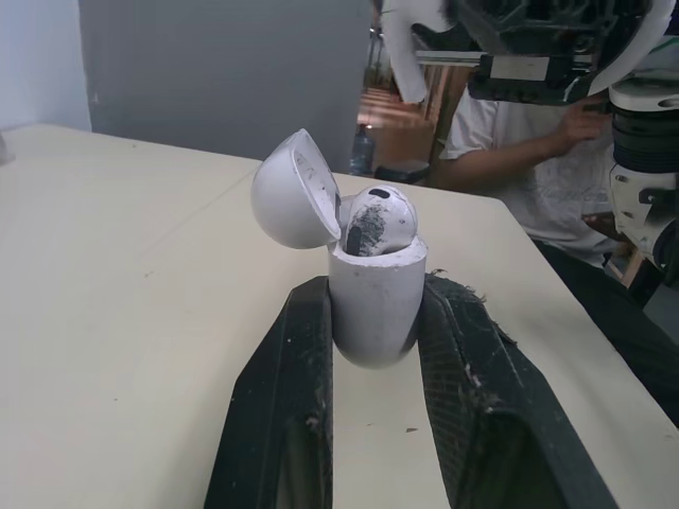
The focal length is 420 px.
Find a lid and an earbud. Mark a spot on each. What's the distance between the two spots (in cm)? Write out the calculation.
Lid: pixel (293, 193), depth ~ 7.6 cm
Earbud: pixel (383, 217), depth ~ 7.9 cm
Difference across the image ~ 1.7 cm
Depth difference = 7.9 - 7.6 = 0.3 cm
Straight-line distance = sqrt(difference across the image**2 + depth difference**2) = sqrt(1.7**2 + 0.3**2) = 1.7 cm
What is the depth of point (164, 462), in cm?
18.3
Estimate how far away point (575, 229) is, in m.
0.946
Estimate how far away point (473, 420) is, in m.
0.060
